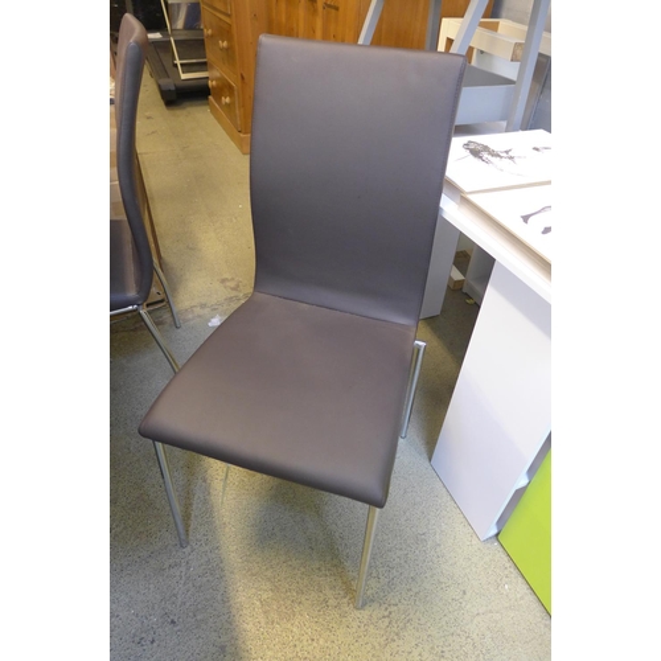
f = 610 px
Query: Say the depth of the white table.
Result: 1.22 m
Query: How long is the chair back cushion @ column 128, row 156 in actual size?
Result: 0.56 m
